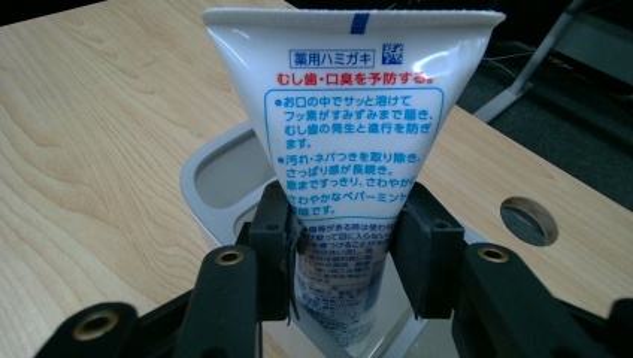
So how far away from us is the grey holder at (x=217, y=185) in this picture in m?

0.150

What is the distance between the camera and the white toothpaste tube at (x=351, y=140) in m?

0.074

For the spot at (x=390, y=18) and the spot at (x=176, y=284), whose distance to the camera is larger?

spot at (x=176, y=284)

